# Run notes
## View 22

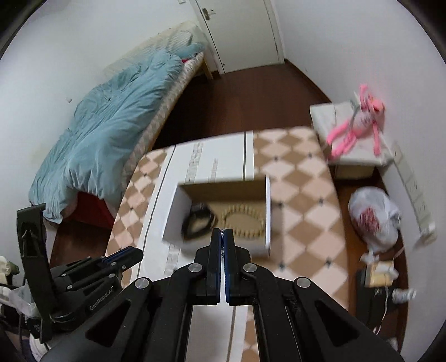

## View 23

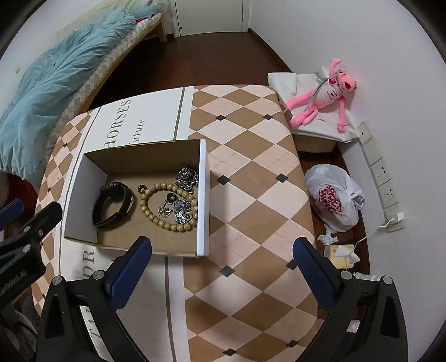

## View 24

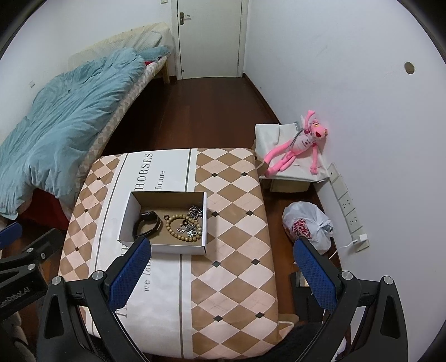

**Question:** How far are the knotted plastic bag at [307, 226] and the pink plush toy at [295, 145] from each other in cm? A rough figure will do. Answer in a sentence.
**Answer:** The distance separating the knotted plastic bag at [307, 226] and the pink plush toy at [295, 145] is roughly 43 centimetres.

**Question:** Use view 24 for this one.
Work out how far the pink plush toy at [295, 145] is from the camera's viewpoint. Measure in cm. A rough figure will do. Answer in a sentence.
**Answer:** The distance from the camera to the pink plush toy at [295, 145] is 84 centimetres.

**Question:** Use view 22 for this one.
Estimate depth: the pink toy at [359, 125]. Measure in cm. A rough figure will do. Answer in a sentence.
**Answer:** Relative to the camera, the pink toy at [359, 125] sits at a depth of 56 centimetres.

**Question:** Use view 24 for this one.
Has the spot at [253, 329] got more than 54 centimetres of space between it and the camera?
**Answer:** No.

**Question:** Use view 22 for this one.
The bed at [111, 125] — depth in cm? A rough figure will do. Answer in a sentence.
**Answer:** The image puts the bed at [111, 125] at a depth of 53 centimetres.

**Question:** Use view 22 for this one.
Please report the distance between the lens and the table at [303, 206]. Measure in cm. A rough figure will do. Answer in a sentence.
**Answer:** Along the camera's viewing axis, the table at [303, 206] is 30 centimetres out.

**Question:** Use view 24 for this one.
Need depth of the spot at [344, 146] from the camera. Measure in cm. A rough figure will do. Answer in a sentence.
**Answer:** The distance between the lens and the spot at [344, 146] is 62 centimetres.

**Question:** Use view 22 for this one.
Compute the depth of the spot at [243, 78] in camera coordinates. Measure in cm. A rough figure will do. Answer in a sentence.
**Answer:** The distance between the lens and the spot at [243, 78] is 172 centimetres.

